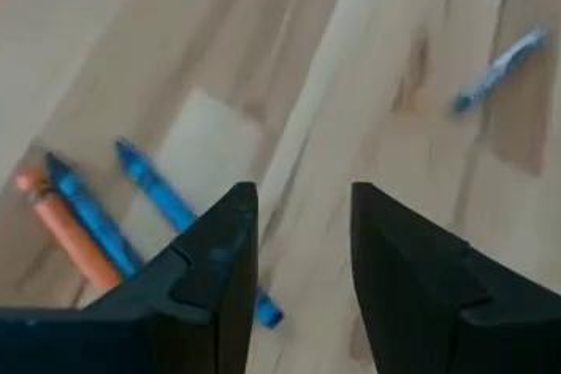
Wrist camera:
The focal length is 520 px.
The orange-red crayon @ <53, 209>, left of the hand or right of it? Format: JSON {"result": "left"}
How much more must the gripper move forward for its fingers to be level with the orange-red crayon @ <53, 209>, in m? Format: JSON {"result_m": 0.063}
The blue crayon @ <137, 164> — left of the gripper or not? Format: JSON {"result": true}
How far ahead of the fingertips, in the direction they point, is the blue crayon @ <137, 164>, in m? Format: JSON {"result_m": 0.083}
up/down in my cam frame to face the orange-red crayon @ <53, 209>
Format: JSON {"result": "down"}
